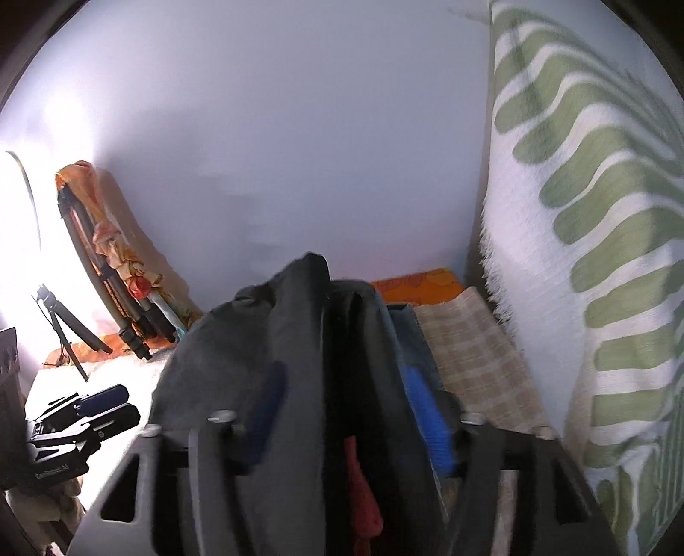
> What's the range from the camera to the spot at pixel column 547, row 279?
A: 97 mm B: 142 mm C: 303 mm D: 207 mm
D
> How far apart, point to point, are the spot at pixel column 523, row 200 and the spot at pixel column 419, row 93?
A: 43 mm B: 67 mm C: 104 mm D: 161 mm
D
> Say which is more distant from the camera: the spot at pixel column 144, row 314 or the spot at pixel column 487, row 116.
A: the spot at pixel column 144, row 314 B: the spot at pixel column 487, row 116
A
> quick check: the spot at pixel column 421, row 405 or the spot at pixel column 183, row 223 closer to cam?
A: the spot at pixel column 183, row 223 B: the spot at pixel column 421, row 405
B
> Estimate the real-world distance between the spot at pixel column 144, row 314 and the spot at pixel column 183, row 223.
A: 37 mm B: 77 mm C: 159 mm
C
